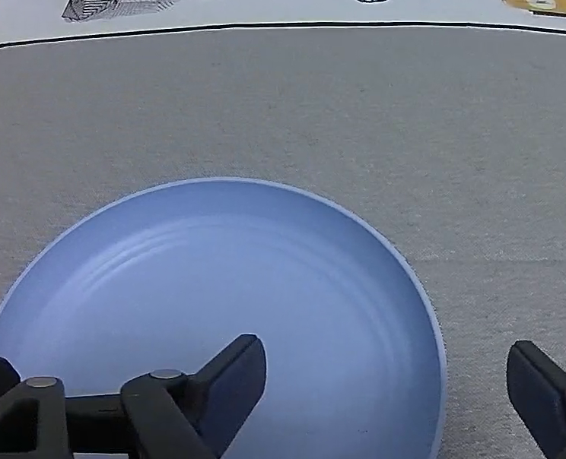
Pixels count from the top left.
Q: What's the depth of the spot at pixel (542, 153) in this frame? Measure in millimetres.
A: ~300 millimetres
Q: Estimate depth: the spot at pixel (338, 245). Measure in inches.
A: ~10.1 inches
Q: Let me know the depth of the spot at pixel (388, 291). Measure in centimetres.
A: ~23.8 centimetres
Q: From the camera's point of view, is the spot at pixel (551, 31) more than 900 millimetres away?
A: Nope
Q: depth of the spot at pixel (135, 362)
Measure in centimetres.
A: ~24.5 centimetres
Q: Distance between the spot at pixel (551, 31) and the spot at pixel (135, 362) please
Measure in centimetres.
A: ~36.0 centimetres
